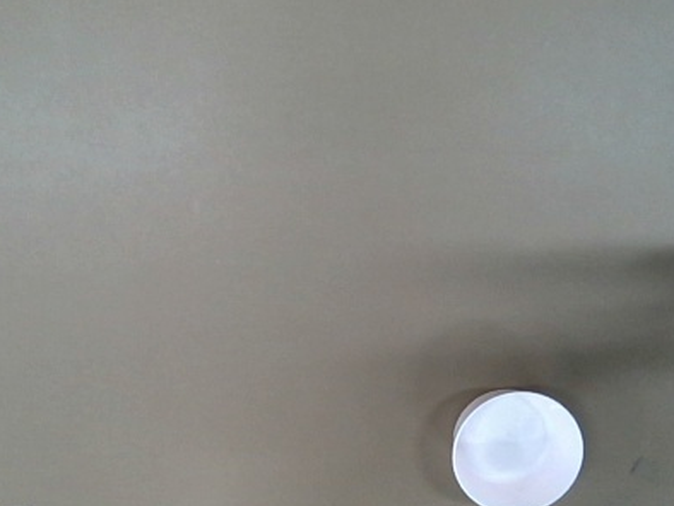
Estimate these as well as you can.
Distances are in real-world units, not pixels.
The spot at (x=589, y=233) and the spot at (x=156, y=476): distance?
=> roughly 48.1 centimeters
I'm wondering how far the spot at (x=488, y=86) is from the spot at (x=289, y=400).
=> Best guess: 34.6 centimeters.
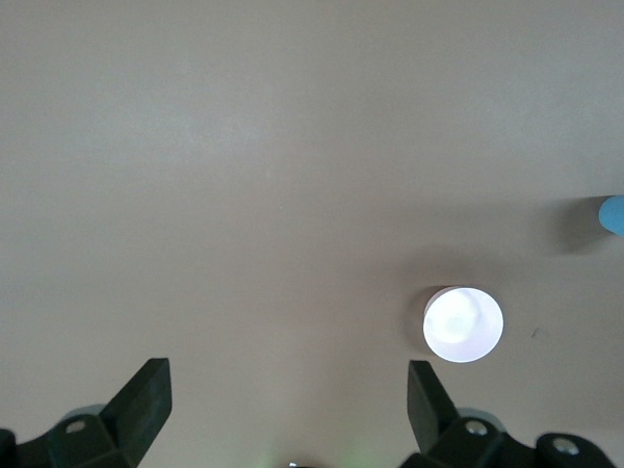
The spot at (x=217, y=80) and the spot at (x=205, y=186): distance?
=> roughly 16.0 centimeters
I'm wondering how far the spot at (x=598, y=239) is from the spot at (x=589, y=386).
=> Best guess: 25.0 centimeters.
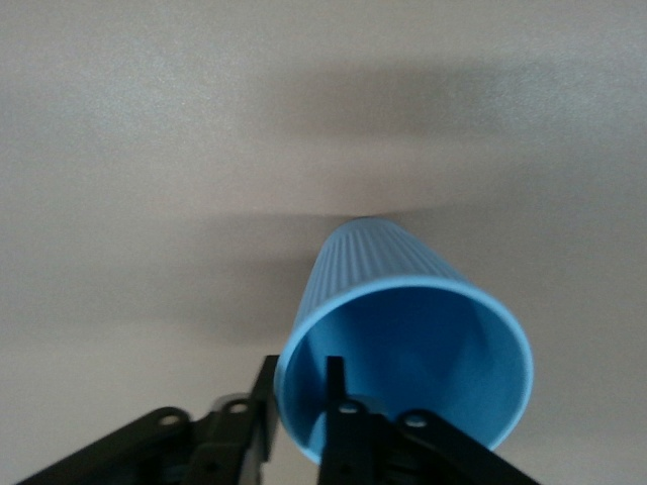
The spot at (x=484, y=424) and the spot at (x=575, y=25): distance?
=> roughly 18.7 centimeters
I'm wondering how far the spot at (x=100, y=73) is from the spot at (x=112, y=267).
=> Best guess: 10.3 centimeters.
